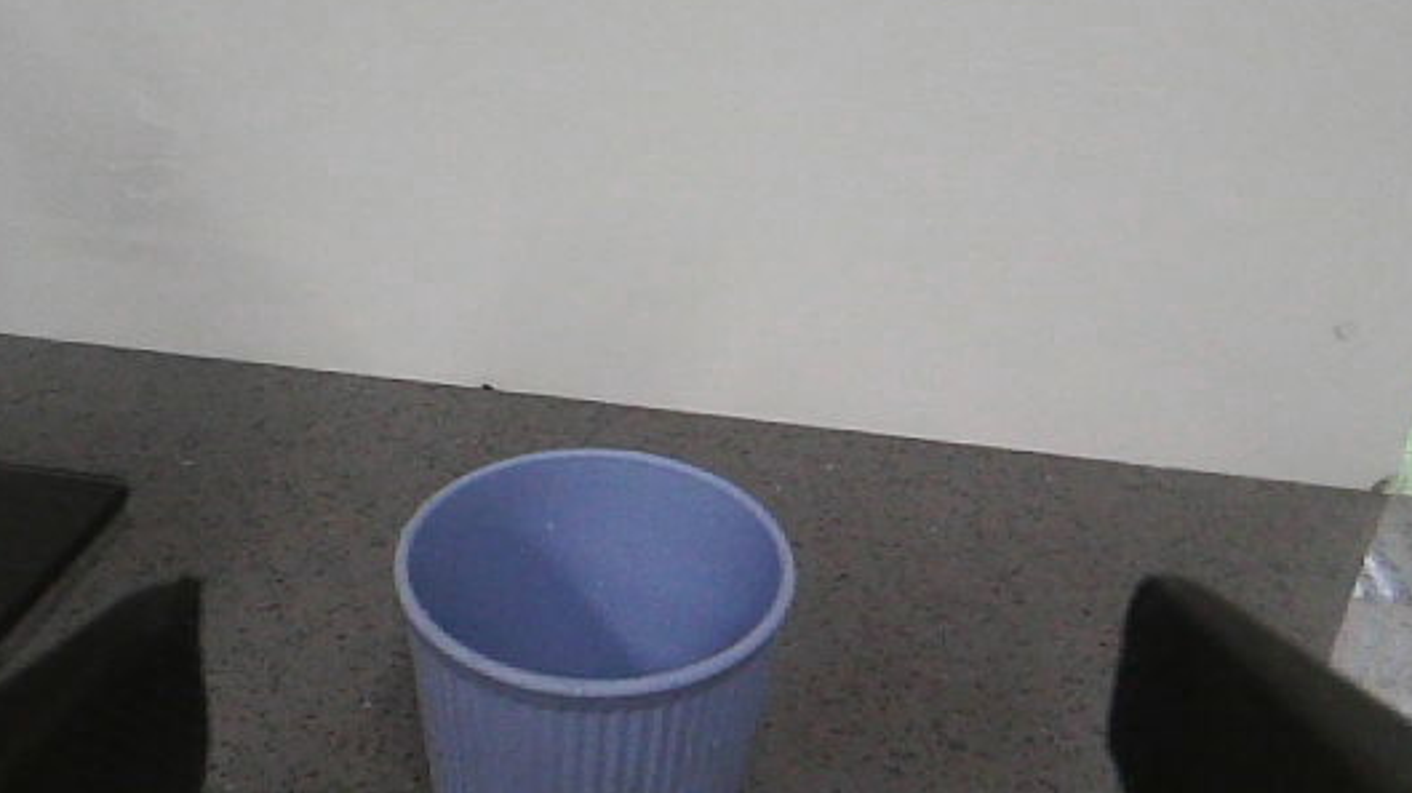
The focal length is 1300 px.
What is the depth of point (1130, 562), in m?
0.463
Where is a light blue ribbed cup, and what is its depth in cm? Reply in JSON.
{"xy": [596, 594], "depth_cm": 31.4}
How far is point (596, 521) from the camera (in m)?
0.309
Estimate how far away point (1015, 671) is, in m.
0.411
